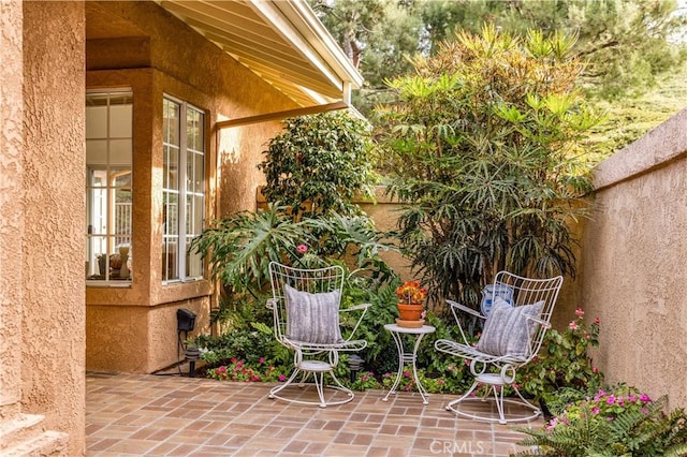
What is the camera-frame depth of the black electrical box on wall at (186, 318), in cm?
667.2
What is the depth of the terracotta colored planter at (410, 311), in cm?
578.1
